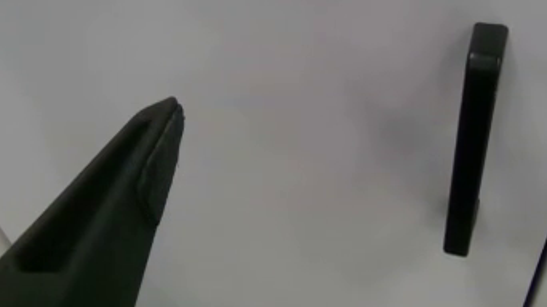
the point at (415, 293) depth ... 292 millimeters.
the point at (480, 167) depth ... 182 millimeters.
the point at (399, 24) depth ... 186 millimeters.
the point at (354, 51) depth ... 203 millimeters.
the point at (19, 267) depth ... 82 millimeters.
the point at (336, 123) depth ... 232 millimeters.
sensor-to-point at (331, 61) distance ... 210 millimeters.
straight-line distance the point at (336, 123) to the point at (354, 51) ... 40 millimeters.
